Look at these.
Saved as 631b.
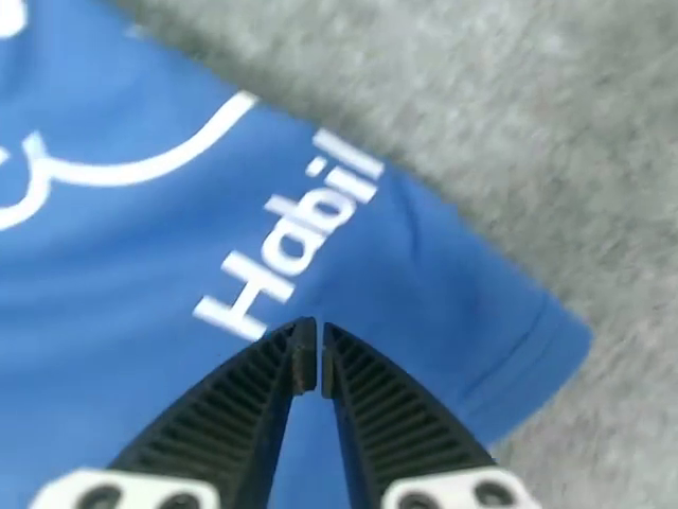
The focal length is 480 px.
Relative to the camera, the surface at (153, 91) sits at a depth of 4.3 in.
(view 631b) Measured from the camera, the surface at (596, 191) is 5.3 in away.
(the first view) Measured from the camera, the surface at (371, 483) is 3.1 in away.
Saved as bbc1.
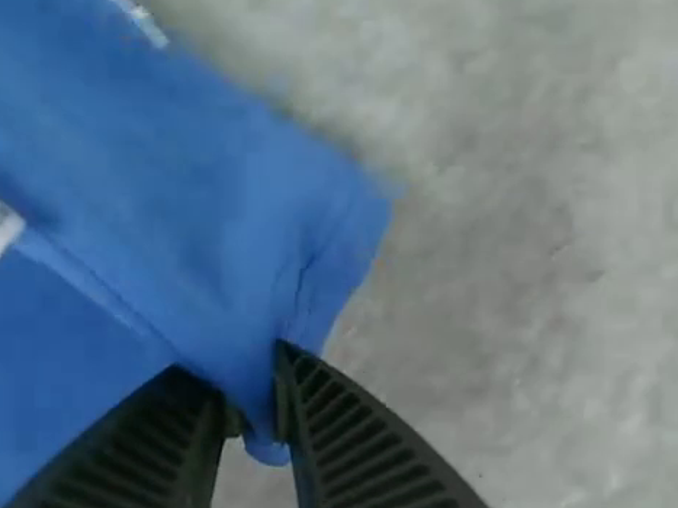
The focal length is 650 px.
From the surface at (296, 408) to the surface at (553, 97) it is 6.6 in.
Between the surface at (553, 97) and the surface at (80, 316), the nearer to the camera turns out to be the surface at (80, 316).
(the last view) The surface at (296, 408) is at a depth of 4.3 in.
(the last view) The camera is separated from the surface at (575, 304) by 9.9 in.
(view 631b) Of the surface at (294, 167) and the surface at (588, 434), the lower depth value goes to the surface at (294, 167).
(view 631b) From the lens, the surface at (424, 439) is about 3.5 in away.
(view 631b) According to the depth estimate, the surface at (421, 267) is 5.0 in from the camera.
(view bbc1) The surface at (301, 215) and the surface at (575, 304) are 4.9 in apart.
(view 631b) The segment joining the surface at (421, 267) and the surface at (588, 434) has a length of 3.6 in.
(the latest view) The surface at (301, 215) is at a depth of 7.2 in.
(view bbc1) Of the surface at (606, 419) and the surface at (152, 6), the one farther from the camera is the surface at (606, 419).
